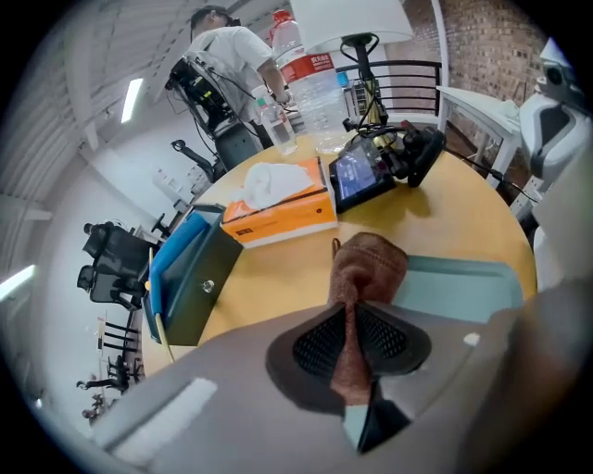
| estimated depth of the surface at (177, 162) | 2664 millimeters |
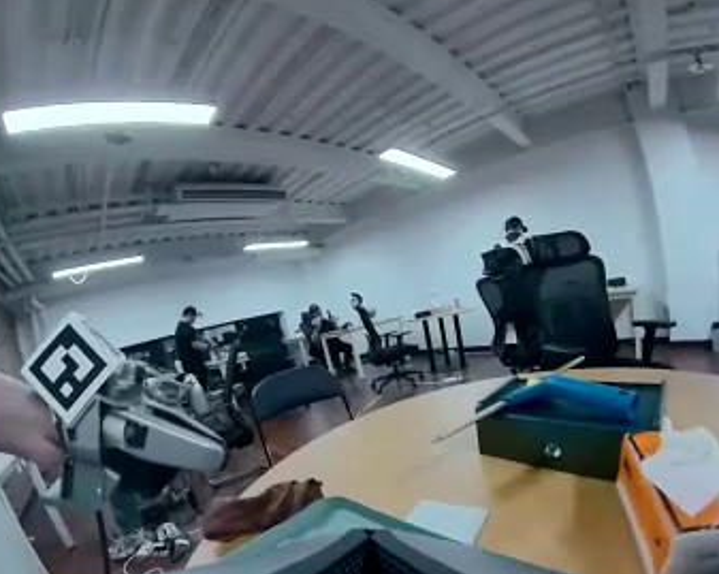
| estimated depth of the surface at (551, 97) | 3251 millimeters |
